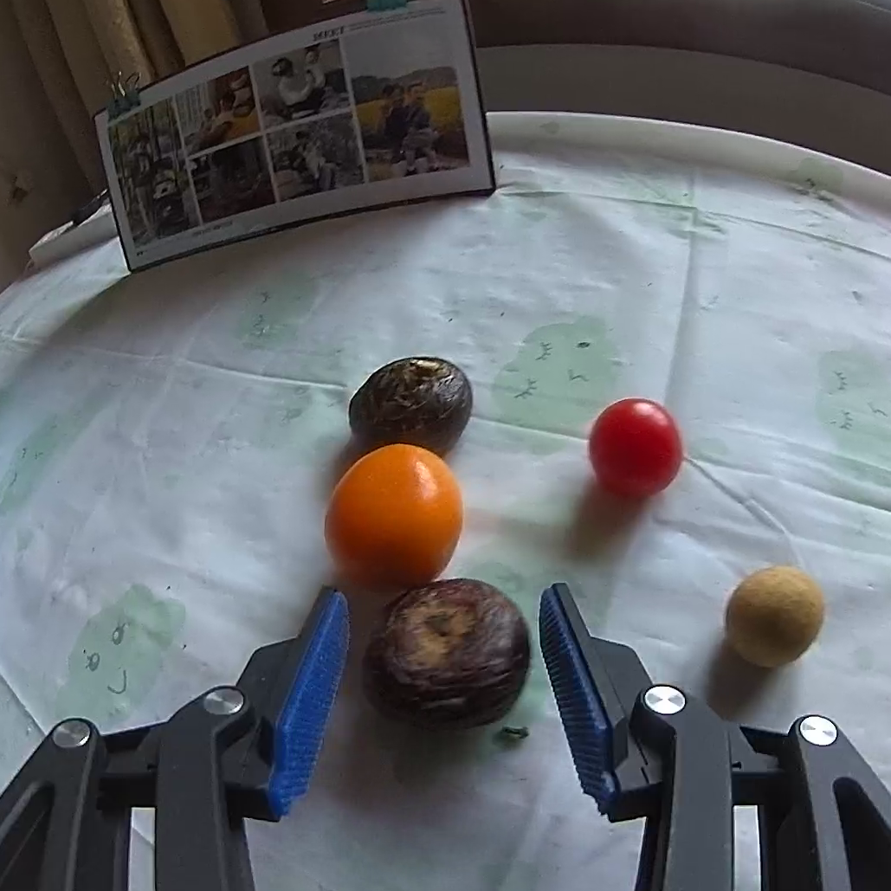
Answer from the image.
Q1. If paper is unrolled rightward across the image from beyond both, which of the dark round fruit at (446, 659) or the red tomato at (633, 444) vanishes under it second?
A1. The red tomato

Q2. Panning which way, left or right, would carry the small tan fruit at (778, 604) out of view before it ever reaches the centre?
A2. Left

Q3. In a coordinate system for this image where y increases upward, would the red tomato at (633, 444) get a lower y value than the dark round fruit at (446, 659)?
A3. No

Q4. Rotating the picture 90 degrees counterclockwise, which would sit farther left, the small tan fruit at (778, 604) or the red tomato at (633, 444)?
A4. The red tomato

Q5. If a pointer landed on the small tan fruit at (778, 604) when it was meant for the red tomato at (633, 444), which direction would correct it, right or left?
A5. Left

